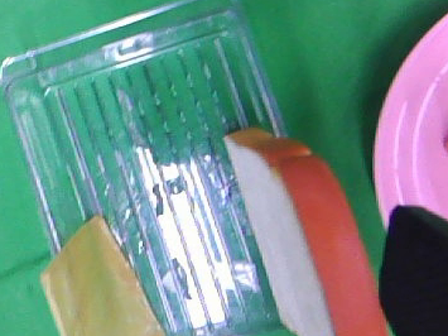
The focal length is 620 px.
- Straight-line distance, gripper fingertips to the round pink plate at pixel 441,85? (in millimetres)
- roughly 272 millimetres
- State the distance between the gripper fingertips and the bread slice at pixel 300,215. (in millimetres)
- roughly 122 millimetres
